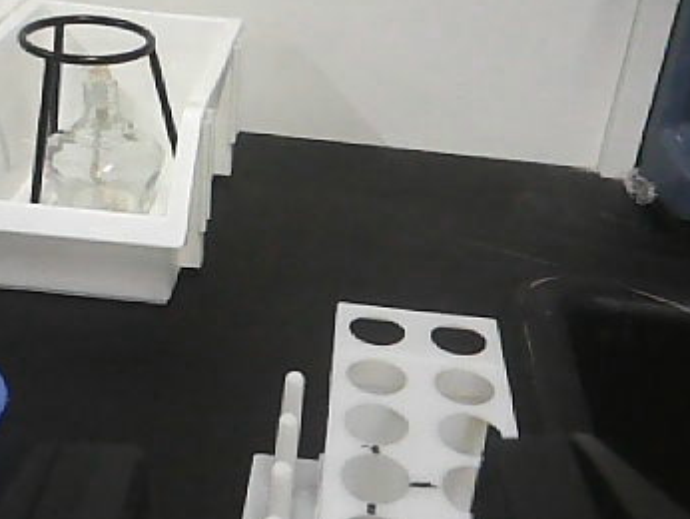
What's the distance from my viewpoint to the surface at <160, 150>?
A: 130.3 centimeters
B: 63.9 centimeters
C: 31.3 centimeters

B: 63.9 centimeters

What's the distance from my viewpoint to the surface at <505, 254>?
A: 67.2 centimeters
B: 266.0 centimeters
C: 133.7 centimeters

A: 67.2 centimeters

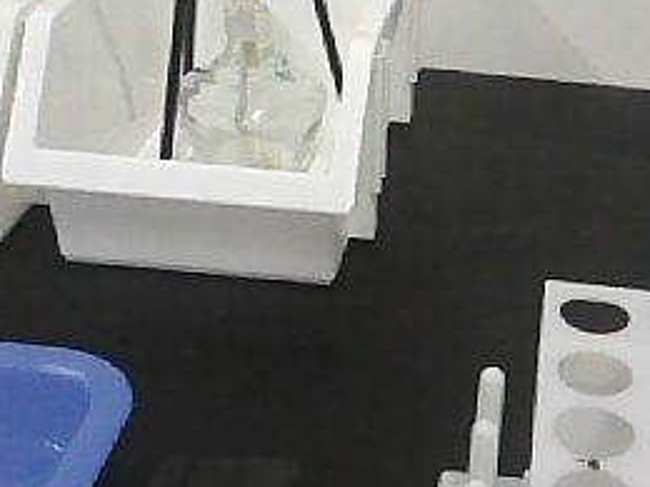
What's the distance from my viewpoint to the surface at <193, 378>?
A: 101.2 centimeters
B: 53.1 centimeters

B: 53.1 centimeters

What's the distance from my viewpoint to the surface at <551, 116>?
A: 26.3 centimeters
B: 74.8 centimeters
C: 44.3 centimeters
D: 126.3 centimeters

B: 74.8 centimeters

